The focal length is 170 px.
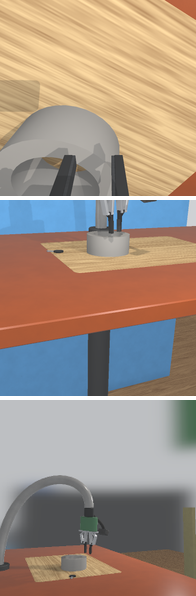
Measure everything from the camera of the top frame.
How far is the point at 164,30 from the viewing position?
12.4cm

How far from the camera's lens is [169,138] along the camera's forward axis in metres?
0.17

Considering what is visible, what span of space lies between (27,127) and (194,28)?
152 millimetres

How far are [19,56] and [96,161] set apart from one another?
0.11 metres

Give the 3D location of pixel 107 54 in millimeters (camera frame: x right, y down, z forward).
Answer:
(8, -36, 137)

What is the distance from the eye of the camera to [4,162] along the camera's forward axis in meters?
0.14

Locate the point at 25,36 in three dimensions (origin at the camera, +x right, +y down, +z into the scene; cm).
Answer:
(-5.7, -4.9, 13.8)

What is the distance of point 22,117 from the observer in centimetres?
17.6

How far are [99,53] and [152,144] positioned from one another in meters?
0.11

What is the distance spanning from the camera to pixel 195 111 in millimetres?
153

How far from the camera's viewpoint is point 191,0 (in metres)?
0.11

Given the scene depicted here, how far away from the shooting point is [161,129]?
16.7 cm

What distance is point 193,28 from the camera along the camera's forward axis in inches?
4.79

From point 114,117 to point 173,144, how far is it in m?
0.07

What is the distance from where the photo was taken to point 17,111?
0.17 meters

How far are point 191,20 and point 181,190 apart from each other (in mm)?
198

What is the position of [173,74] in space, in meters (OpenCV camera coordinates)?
(0.064, -0.020, 0.139)
